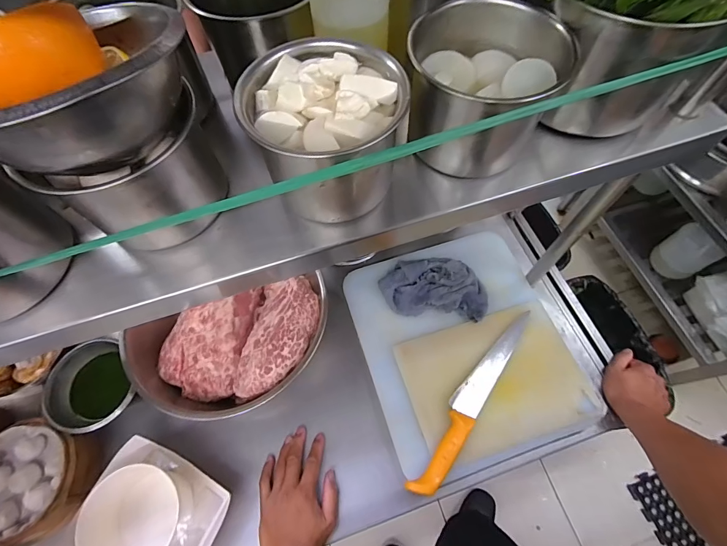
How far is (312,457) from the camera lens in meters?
0.57

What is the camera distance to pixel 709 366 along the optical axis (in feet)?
4.17

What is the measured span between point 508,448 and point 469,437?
2.77 inches

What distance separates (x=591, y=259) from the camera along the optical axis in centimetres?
178.3

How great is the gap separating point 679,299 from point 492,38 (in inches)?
60.04

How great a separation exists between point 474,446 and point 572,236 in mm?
364

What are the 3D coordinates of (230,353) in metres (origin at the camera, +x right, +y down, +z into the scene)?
(-0.210, 0.127, 0.570)

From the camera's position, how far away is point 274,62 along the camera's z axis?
0.27m

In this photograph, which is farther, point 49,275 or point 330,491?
point 330,491

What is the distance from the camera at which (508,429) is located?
588 mm

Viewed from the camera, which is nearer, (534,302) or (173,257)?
(173,257)

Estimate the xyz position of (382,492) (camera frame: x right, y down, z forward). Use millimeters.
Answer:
(30, 350, 575)

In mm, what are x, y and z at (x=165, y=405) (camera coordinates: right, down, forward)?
(-300, 200, 546)

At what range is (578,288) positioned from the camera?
109.6cm

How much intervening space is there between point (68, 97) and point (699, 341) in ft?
5.87

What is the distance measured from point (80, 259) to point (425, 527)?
1369 mm

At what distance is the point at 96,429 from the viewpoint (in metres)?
0.57

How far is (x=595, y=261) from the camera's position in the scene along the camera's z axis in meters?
1.77

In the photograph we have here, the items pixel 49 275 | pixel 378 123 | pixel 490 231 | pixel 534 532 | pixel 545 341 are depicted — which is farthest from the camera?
pixel 534 532

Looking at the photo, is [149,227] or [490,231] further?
[490,231]

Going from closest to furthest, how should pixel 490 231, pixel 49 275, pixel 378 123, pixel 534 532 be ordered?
pixel 378 123, pixel 49 275, pixel 490 231, pixel 534 532

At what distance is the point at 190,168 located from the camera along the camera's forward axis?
0.888ft

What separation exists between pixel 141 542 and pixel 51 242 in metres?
0.51
